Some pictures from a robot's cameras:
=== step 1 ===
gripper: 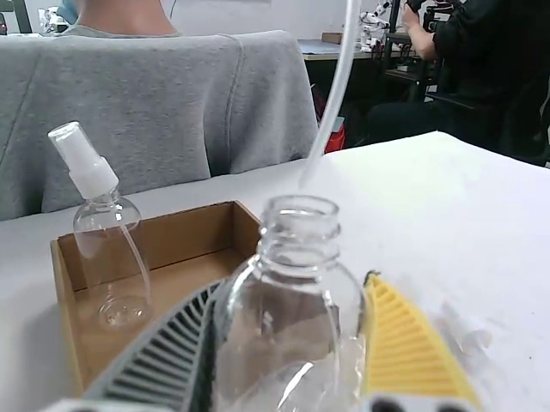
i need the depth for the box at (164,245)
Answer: 15.4 in
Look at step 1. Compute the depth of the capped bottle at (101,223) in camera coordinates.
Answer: 11.4 in
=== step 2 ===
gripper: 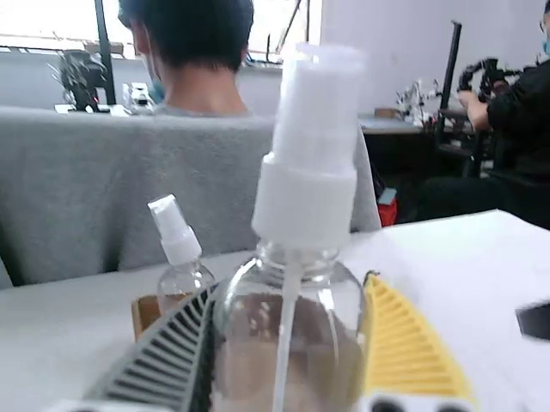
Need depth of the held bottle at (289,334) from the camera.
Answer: 3.7 in
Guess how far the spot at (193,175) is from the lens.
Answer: 18.6 in
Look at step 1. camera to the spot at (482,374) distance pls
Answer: 11.7 in
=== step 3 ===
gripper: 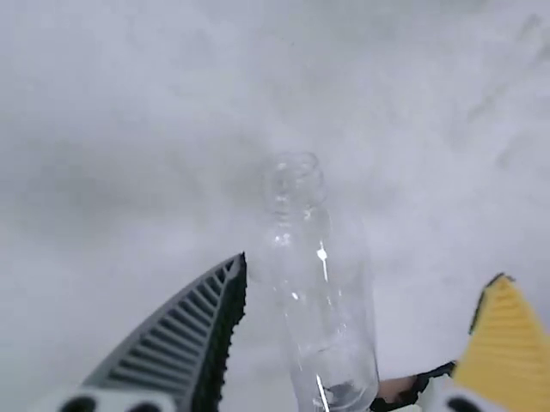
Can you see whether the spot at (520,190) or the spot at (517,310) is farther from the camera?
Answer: the spot at (520,190)
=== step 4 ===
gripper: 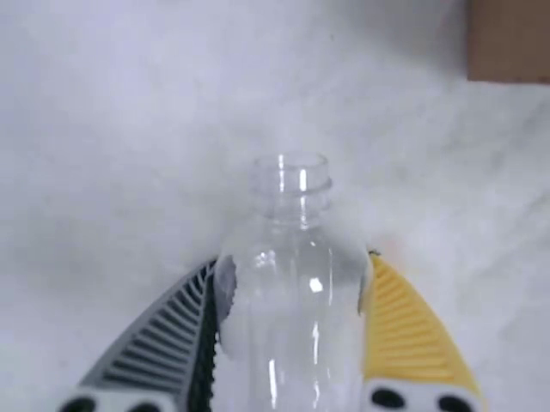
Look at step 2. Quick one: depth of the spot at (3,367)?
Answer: 12.9 in
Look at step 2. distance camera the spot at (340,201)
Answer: 3.6 in
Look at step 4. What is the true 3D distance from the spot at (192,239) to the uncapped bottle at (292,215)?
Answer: 1.3 in
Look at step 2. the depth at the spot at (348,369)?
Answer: 3.9 in
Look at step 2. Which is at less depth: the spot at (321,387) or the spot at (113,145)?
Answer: the spot at (321,387)
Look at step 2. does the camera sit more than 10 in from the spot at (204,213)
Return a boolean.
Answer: true
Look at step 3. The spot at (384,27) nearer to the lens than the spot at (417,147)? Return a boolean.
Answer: true
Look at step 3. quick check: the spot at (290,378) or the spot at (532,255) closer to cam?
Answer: the spot at (532,255)
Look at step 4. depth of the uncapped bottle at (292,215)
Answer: 5.0 in
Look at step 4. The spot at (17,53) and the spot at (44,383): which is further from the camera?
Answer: the spot at (44,383)
